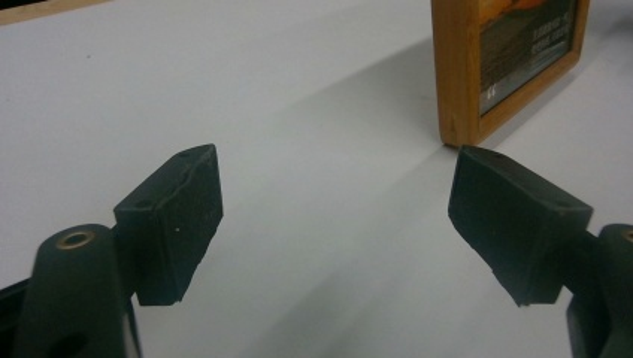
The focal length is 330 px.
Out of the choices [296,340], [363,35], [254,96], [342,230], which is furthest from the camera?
[363,35]

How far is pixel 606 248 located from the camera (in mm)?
65

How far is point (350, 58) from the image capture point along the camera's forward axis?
10.79 inches

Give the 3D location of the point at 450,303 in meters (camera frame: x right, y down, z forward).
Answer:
(0.057, 0.053, 0.139)

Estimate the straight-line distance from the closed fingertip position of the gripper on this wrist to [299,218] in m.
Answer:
0.06

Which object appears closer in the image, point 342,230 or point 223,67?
point 342,230

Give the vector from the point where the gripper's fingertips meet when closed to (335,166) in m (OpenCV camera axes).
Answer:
(0.006, -0.003, 0.082)

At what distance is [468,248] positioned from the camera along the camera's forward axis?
157mm

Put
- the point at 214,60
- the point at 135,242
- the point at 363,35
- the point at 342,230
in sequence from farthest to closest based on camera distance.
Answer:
the point at 363,35, the point at 214,60, the point at 342,230, the point at 135,242

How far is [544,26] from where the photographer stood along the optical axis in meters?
0.21

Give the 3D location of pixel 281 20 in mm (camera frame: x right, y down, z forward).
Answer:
(-35, -157, 318)

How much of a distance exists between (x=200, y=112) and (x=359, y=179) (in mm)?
116

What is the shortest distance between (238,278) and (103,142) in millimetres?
126

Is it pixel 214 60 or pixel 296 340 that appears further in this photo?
pixel 214 60

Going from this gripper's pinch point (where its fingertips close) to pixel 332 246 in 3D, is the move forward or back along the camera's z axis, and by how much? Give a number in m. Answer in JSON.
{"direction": "forward", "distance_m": 0.047}

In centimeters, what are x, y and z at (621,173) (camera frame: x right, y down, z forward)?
(18.5, -0.3, 19.5)

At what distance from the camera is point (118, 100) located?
22.2 centimetres

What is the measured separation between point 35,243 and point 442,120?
222 mm

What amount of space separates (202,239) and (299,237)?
73mm

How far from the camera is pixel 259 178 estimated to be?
0.18 metres

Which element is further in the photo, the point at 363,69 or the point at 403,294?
the point at 363,69

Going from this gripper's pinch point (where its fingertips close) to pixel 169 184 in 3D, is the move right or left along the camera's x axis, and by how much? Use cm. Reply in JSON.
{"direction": "left", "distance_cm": 4.0}

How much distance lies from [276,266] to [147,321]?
0.06 meters

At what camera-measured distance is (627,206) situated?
17.8 centimetres

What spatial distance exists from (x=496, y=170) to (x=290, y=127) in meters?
0.15

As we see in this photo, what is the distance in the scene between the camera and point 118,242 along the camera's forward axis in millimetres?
70

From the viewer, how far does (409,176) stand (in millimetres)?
187
